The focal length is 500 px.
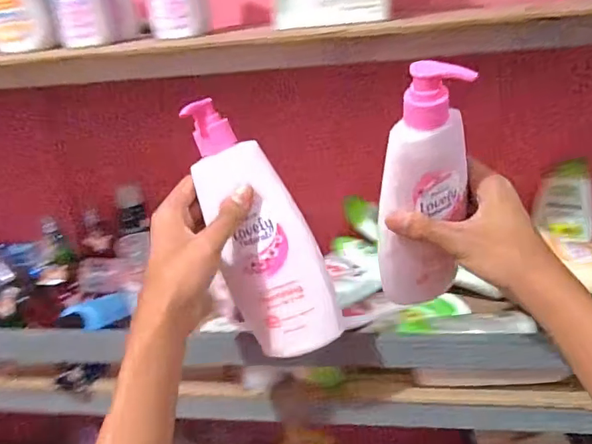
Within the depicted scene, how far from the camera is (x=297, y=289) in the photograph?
0.413 metres

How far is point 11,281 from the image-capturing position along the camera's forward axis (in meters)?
0.632

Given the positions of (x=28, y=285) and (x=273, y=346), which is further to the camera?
(x=28, y=285)

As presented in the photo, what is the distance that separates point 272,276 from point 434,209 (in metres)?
0.141

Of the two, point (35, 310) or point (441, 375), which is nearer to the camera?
point (441, 375)

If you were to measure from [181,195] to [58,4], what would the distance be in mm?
277

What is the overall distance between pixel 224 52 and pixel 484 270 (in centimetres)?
40.8

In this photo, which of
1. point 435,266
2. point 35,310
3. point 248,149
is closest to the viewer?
point 248,149

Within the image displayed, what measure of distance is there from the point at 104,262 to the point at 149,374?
16.51 inches

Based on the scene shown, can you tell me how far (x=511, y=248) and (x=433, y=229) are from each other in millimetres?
60

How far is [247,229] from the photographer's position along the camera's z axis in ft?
1.322

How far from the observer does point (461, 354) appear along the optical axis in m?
0.497

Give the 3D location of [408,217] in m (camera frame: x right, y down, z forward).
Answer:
(0.086, -0.003, 0.393)

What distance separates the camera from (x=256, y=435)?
0.877 m

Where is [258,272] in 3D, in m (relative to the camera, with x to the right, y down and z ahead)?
(-0.032, 0.042, 0.411)

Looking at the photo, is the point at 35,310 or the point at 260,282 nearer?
the point at 260,282

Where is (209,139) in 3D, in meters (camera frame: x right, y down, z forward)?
(-0.070, -0.066, 0.394)

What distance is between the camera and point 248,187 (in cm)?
38.7

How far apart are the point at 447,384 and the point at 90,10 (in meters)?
0.535

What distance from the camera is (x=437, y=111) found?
1.169 ft

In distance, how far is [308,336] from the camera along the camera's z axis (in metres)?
0.423

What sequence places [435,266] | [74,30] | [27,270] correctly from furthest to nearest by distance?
[27,270] > [74,30] > [435,266]

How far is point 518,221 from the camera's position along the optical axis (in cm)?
39.6
